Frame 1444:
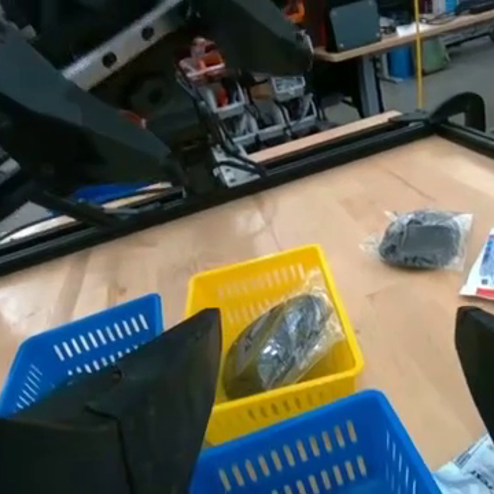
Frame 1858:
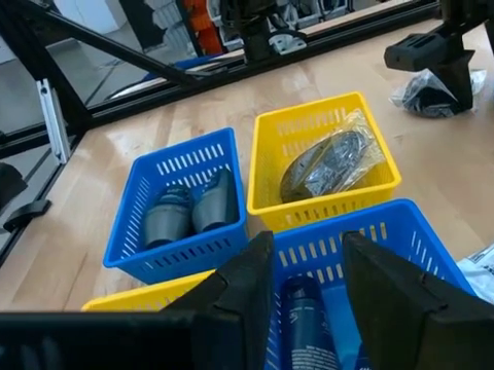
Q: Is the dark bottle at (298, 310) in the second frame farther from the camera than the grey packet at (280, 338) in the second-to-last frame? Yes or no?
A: no
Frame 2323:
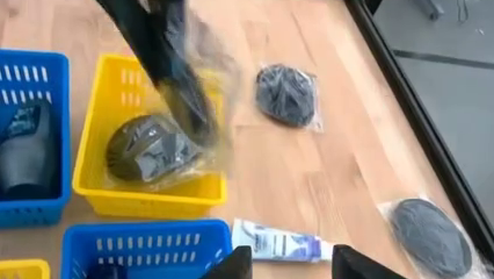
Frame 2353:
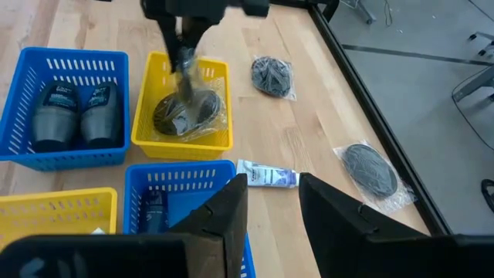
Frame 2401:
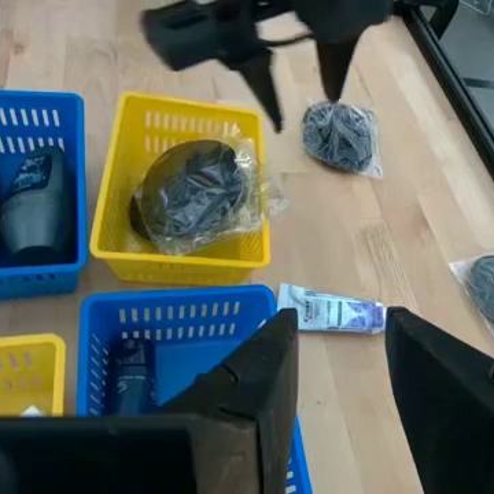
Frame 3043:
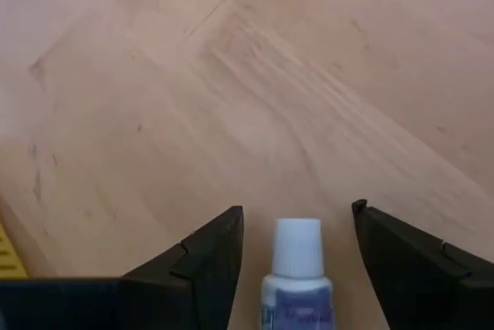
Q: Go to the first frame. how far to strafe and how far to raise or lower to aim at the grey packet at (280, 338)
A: left 2.0 cm, then down 11.0 cm
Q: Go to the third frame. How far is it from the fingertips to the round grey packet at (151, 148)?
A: approximately 24.8 cm
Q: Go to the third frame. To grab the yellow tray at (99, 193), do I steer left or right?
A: left
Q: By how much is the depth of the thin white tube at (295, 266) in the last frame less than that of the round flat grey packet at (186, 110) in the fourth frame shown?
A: 23.9 cm
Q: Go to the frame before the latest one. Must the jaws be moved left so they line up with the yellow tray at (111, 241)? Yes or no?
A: yes
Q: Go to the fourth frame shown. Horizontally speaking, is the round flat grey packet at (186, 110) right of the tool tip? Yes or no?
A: no
